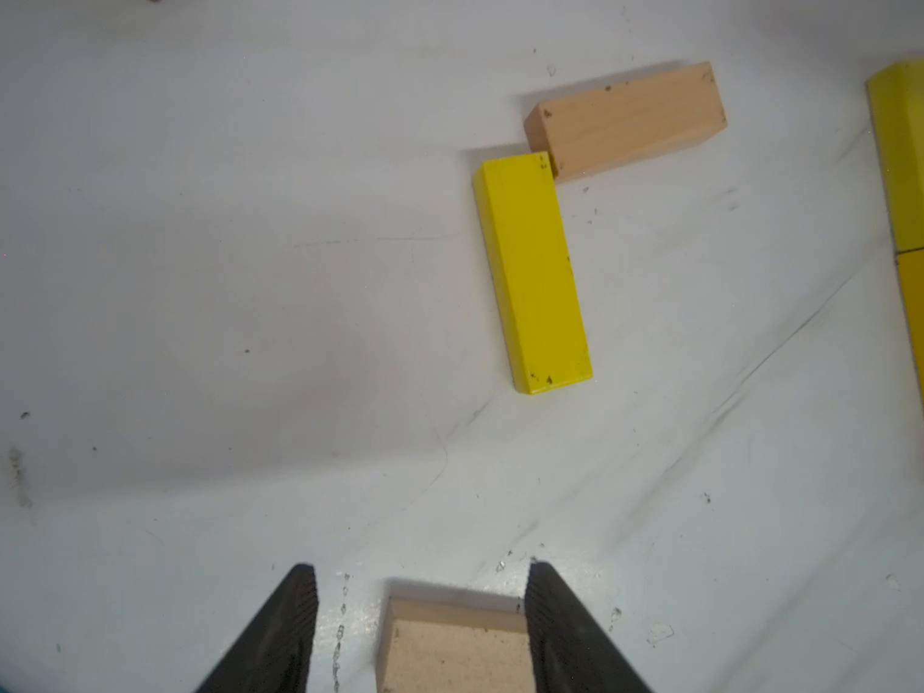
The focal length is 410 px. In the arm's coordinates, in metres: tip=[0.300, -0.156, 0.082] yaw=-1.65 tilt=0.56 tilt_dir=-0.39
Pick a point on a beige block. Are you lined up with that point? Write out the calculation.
Beige block: pixel (454, 653)
Going straight down, the gripper lands at: (389, 502)
Gap right in the picture ≈ 0.024 m
Gap up in the picture ≈ -0.051 m
Picture right, in the arm's axes = (cos(yaw), sin(yaw)) = (cos(-1.65), sin(-1.65)) = (-0.079, -0.997)
Picture up, in the arm's axes = (-sin(yaw), cos(yaw)) = (0.997, -0.079)
Move = gap right * picture right + gap up * picture up = 0.024 * (-0.079, -0.997) + (-0.051) * (0.997, -0.079) = (-0.053, -0.020) m
Target = tip + move = (0.300, -0.156) + (-0.053, -0.020) = (0.247, -0.176) m
Distance to move = sqrt((-0.053)^2 + (-0.020)^2) = 0.057 m
Lined up (within 0.02 m)? 0.057 >= 0.02, so no
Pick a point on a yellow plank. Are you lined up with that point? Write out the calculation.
Yellow plank: pixel (906, 89)
Going straight down, the gripper lands at: (389, 502)
Gap right in the picture ≈ 0.254 m
Gap up in the picture ≈ 0.180 m
Picture right, in the arm's axes = (cos(yaw), sin(yaw)) = (cos(-1.65), sin(-1.65)) = (-0.079, -0.997)
Picture up, in the arm's axes = (-sin(yaw), cos(yaw)) = (0.997, -0.079)
Move = gap right * picture right + gap up * picture up = 0.254 * (-0.079, -0.997) + 0.180 * (0.997, -0.079) = (0.159, -0.267) m
Target = tip + move = (0.300, -0.156) + (0.159, -0.267) = (0.459, -0.423) m
Distance to move = sqrt(0.159^2 + (-0.267)^2) = 0.311 m
Lined up (within 0.02 m)? 0.311 >= 0.02, so no
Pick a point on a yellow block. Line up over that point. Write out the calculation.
Yellow block: pixel (511, 181)
Going straight down, the gripper lands at: (389, 502)
Gap right in the picture ≈ 0.046 m
Gap up in the picture ≈ 0.118 m
Picture right, in the arm's axes = (cos(yaw), sin(yaw)) = (cos(-1.65), sin(-1.65)) = (-0.079, -0.997)
Picture up, in the arm's axes = (-sin(yaw), cos(yaw)) = (0.997, -0.079)
Move = gap right * picture right + gap up * picture up = 0.046 * (-0.079, -0.997) + 0.118 * (0.997, -0.079) = (0.114, -0.055) m
Target = tip + move = (0.300, -0.156) + (0.114, -0.055) = (0.414, -0.211) m
Distance to move = sqrt(0.114^2 + (-0.055)^2) = 0.127 m
Lined up before moving (within 0.02 m)? 0.127 >= 0.02, so no
